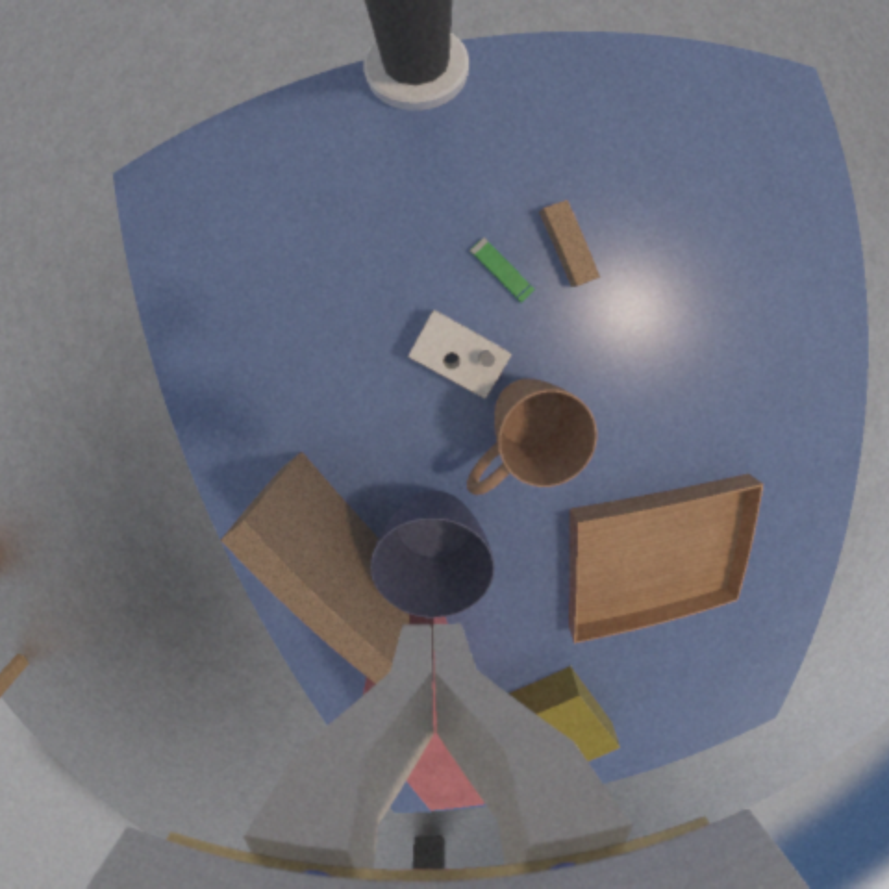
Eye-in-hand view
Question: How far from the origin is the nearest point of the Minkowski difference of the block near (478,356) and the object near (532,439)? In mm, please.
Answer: 12

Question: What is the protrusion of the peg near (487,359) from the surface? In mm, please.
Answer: 15

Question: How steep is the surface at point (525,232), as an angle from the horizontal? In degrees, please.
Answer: 0

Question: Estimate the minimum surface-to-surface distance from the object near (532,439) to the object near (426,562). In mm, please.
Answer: 18

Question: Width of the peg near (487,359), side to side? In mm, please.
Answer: 12

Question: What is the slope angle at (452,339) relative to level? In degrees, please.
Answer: 0

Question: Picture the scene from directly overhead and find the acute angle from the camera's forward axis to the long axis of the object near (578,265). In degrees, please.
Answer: 23

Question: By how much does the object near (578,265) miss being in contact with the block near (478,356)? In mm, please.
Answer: 81

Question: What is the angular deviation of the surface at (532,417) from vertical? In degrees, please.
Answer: 90

